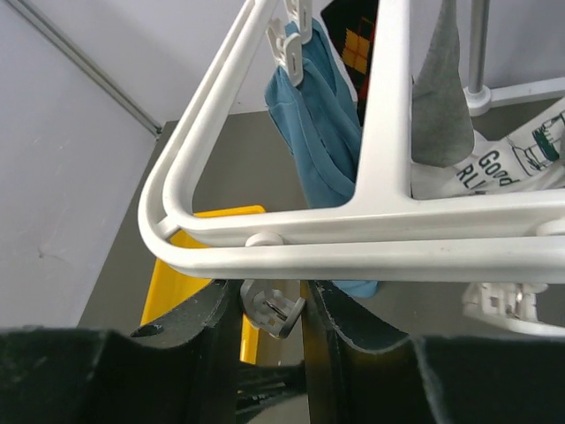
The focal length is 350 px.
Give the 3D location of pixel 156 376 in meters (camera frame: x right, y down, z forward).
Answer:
(-0.016, 0.020, 0.043)

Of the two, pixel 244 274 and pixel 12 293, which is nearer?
pixel 244 274

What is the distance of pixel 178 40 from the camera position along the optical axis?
76.0cm

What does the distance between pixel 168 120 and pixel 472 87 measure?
825 mm

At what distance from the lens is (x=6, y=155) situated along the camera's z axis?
29.69 inches

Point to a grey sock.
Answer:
(436, 97)

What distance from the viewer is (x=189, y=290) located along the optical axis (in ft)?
2.443

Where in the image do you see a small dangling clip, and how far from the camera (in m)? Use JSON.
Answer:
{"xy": [268, 311], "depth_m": 0.124}

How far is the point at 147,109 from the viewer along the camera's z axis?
3.378ft

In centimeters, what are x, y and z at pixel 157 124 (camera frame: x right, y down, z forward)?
(-39.3, -28.3, 108.4)

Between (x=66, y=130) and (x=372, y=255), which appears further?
(x=66, y=130)

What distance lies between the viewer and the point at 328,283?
0.361ft

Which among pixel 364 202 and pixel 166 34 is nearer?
pixel 364 202

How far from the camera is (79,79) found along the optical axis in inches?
34.68

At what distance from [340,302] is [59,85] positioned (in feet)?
3.264

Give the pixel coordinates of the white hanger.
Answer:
[385, 132]

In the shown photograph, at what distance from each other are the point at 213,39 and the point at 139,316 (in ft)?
2.063

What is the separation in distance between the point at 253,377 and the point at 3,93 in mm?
896

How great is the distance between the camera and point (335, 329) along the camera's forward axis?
0.076 meters

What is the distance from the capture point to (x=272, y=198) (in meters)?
0.768
